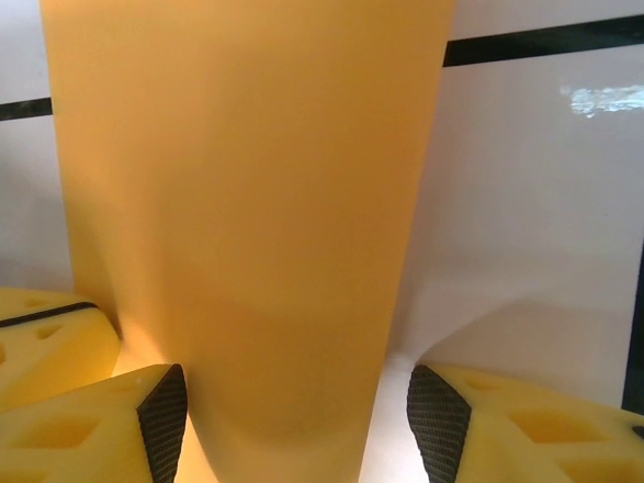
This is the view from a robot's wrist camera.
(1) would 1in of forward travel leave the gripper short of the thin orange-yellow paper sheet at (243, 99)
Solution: no
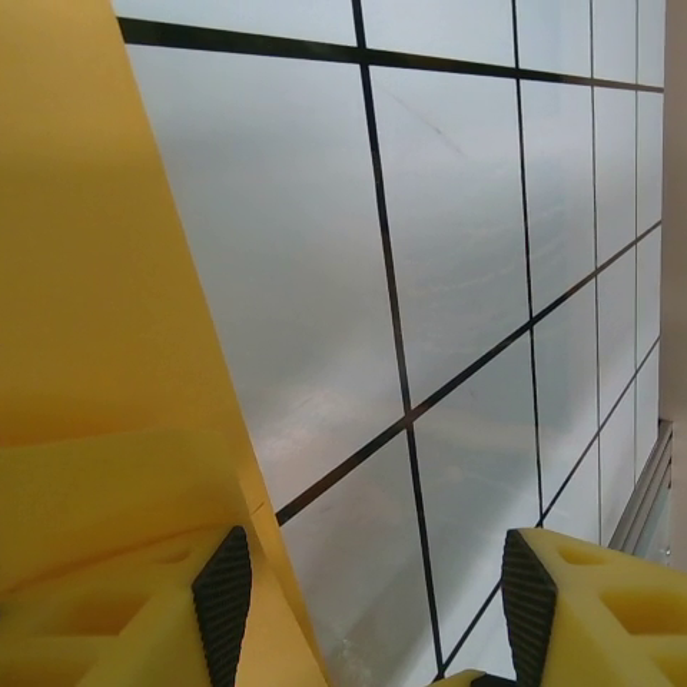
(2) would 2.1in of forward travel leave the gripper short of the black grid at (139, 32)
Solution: no
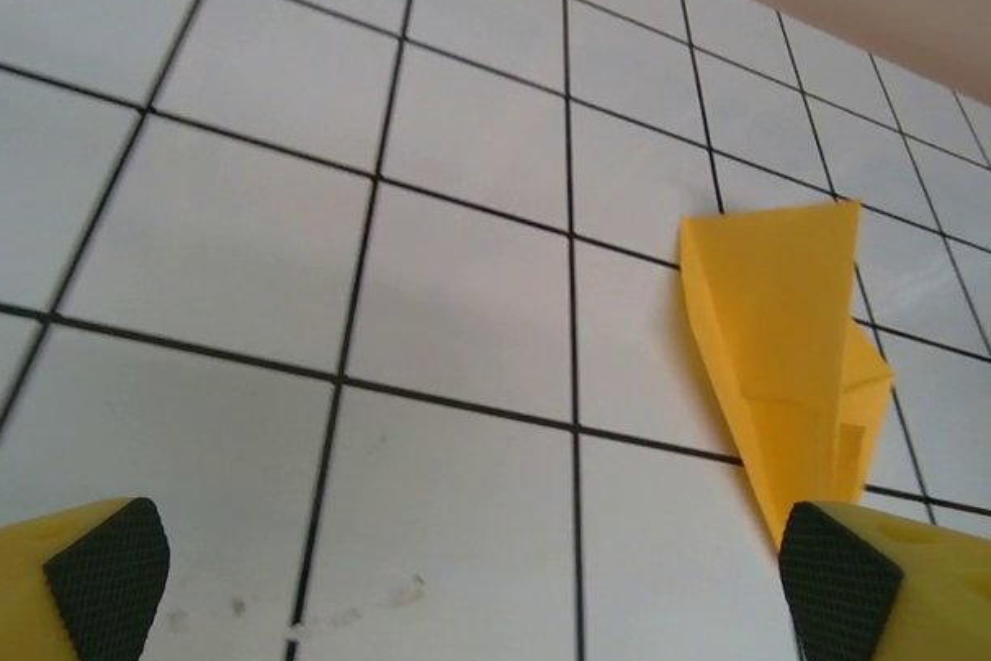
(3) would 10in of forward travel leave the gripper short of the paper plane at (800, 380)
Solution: no
